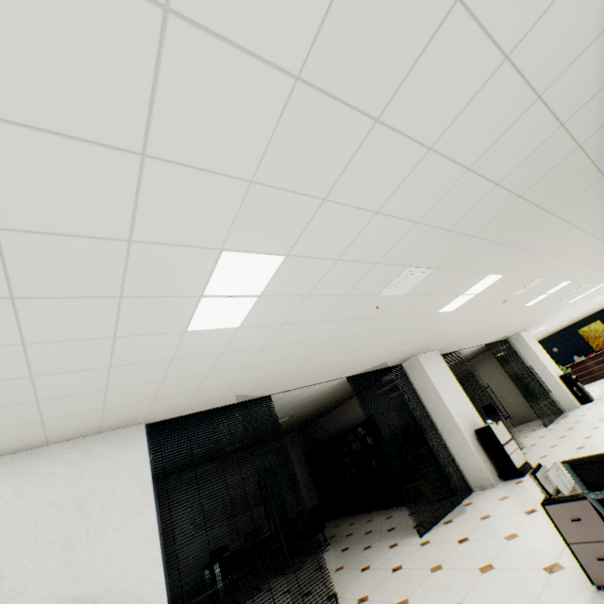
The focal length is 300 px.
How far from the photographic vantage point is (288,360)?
4.17 meters

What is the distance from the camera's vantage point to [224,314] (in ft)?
8.36

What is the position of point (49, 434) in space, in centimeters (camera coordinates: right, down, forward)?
(-274, 144, 328)

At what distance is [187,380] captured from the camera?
345 cm

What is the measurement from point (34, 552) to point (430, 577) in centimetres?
448

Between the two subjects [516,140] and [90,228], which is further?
[516,140]

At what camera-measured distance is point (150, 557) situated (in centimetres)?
338

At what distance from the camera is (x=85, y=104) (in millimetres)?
1047

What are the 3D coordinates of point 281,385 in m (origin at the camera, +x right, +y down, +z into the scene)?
(-0.35, 1.43, 5.18)

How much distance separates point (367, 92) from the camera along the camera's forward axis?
1.39 m

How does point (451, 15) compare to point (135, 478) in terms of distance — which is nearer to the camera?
point (451, 15)

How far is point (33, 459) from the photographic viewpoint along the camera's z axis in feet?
11.1

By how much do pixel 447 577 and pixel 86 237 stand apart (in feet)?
16.7

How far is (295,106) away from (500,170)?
1821mm

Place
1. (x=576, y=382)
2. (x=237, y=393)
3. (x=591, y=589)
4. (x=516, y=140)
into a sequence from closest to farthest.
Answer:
(x=516, y=140) < (x=591, y=589) < (x=237, y=393) < (x=576, y=382)

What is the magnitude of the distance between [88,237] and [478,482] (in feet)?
26.2

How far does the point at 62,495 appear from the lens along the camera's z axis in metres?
3.32

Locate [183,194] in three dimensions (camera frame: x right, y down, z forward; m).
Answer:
(-0.58, -0.52, 1.48)

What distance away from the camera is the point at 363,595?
13.5 ft

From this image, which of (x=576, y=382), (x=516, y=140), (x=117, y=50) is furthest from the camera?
(x=576, y=382)

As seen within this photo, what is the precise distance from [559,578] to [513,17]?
4.38 metres

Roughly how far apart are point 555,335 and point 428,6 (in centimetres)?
2433

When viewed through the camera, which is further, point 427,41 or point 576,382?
point 576,382
